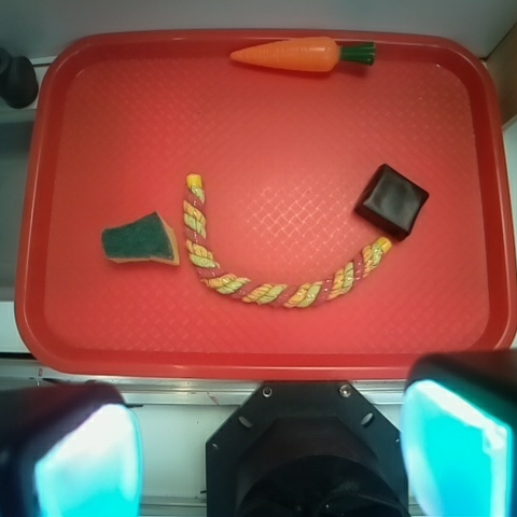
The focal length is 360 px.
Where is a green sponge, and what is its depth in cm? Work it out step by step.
Pixel: (139, 238)
Endpoints: (107, 258), (173, 235)
Span in the image = √((173 − 107)² + (258 − 235)²) = 70 px
Real span ≈ 5.2 cm
Depth = focal length × real span / span in the image = 360 × 5.2 / 70 = 26.7 cm
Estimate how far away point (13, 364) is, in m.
0.28
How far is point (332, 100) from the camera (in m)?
0.31
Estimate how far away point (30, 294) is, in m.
0.27
